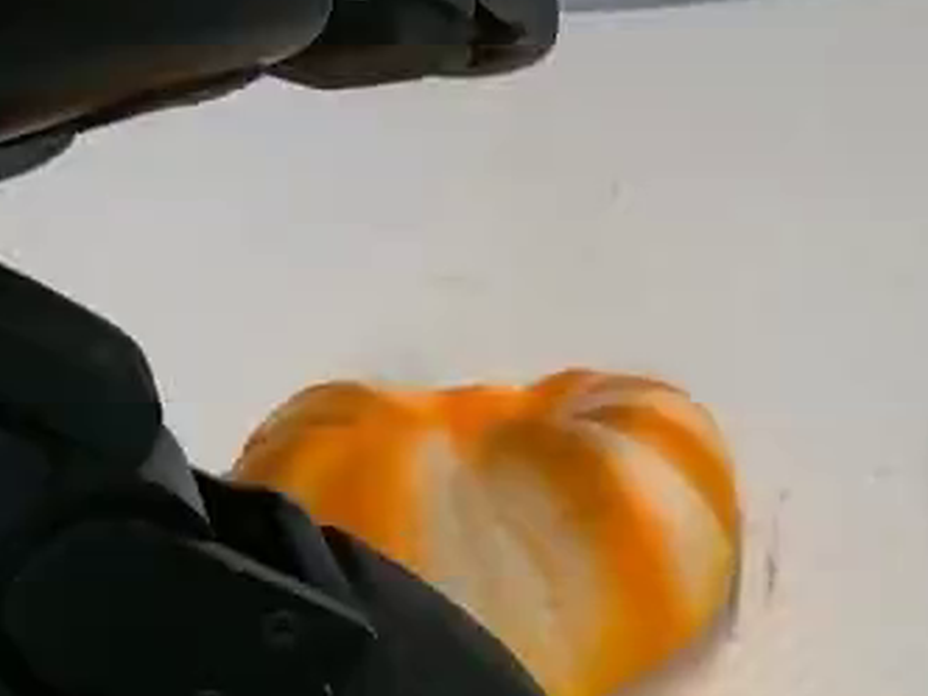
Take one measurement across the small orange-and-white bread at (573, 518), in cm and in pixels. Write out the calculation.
Actual size: about 7.2 cm
Opposite edges: (399, 392), (714, 619)
Apparent size = sqrt((714 - 399)^2 + (619 - 392)^2) = 388 px
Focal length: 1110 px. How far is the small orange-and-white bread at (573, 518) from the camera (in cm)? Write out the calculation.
Depth = focal length * actual size / apparent size = 1110 * 7.2 / 388 = 20.6 cm
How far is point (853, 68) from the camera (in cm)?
37.5
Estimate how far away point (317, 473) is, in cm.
20.8
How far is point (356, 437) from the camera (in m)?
0.210
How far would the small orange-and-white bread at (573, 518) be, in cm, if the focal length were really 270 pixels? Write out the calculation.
Depth = focal length * actual size / apparent size = 270 * 7.2 / 388 = 5.0 cm
